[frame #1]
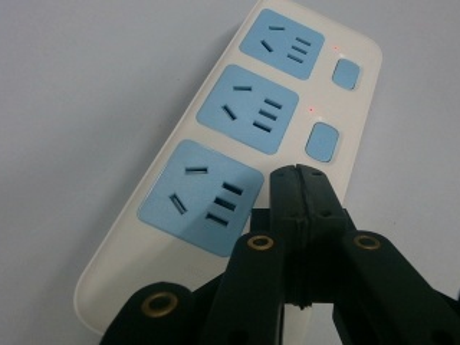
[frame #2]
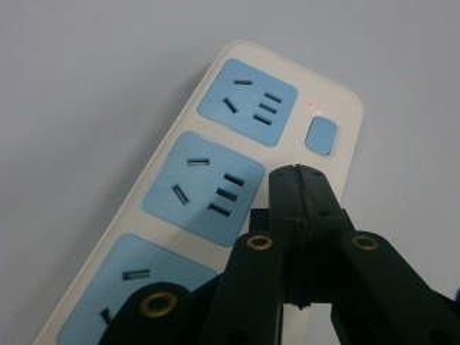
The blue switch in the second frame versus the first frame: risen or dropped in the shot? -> dropped
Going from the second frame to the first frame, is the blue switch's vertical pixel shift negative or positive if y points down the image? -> negative
